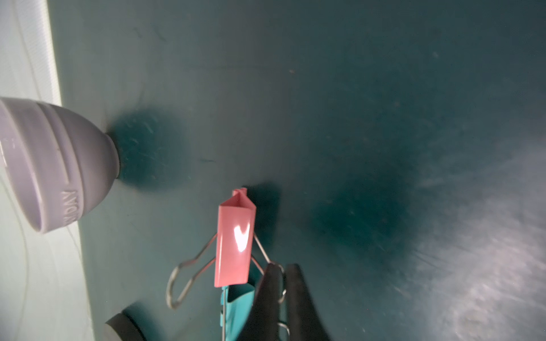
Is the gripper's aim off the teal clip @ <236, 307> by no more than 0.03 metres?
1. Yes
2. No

2

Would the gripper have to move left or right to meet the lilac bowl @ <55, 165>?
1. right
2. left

2

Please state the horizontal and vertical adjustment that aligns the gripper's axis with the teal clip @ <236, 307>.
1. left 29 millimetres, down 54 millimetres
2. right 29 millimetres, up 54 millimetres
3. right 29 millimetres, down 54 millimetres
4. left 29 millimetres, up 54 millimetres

1

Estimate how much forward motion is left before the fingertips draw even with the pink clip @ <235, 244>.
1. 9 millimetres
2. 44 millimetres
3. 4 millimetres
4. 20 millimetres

4

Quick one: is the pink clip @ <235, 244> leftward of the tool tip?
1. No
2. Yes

2

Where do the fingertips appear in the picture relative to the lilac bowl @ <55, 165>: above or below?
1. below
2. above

1

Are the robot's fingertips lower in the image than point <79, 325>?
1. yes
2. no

2

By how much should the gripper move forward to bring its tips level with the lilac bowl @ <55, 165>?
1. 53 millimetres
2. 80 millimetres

2

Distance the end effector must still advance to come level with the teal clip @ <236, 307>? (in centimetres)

1.6 centimetres.

